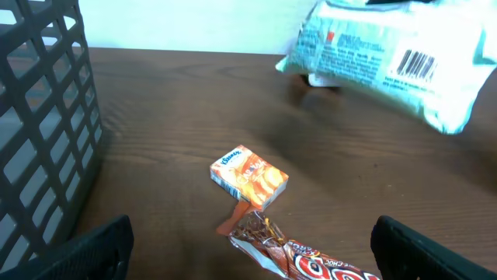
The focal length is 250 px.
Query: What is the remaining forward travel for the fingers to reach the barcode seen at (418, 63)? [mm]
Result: The barcode seen at (418, 63) is 90mm ahead.
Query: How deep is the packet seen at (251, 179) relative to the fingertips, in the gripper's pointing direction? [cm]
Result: 16.0cm forward.
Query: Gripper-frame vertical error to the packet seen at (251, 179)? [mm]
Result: Shift 88mm down.
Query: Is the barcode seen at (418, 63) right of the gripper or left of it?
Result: Pretty sure it's right.
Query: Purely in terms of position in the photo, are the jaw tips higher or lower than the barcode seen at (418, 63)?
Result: The jaw tips are lower in the photo.
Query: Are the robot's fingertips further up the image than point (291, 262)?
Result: Yes.
